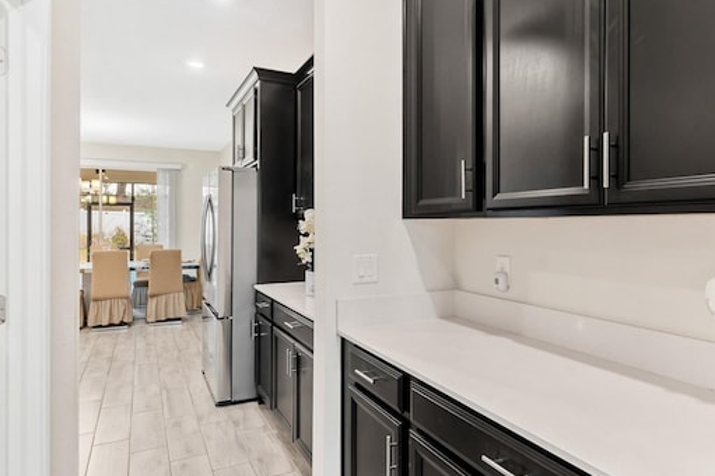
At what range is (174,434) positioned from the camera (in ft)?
9.38

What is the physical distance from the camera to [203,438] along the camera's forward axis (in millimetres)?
2792

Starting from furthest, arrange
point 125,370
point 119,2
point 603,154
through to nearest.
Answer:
1. point 125,370
2. point 119,2
3. point 603,154

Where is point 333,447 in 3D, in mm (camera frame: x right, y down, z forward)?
(-100, 873, 1866)

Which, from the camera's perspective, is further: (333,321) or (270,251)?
(270,251)

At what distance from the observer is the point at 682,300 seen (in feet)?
3.99

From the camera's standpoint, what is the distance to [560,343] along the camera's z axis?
1.56m

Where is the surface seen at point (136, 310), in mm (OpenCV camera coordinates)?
(-3295, 1068, 6625)

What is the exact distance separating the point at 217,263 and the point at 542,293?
8.02 feet

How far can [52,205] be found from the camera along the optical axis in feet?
4.69

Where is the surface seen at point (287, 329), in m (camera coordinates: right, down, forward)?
(-0.42, 0.54, 2.64)

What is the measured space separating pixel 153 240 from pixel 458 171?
7946 mm

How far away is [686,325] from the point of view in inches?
47.6

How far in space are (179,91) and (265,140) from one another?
1.80m

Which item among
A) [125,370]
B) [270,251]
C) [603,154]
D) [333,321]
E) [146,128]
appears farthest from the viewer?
[146,128]

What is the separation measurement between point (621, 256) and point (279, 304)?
1.98m

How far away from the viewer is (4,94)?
130 cm

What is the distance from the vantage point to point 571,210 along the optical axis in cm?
119

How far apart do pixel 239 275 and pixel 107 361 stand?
2062mm

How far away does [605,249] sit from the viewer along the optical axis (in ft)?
4.67

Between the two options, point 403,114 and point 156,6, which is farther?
point 156,6

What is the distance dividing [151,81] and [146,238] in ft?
15.6
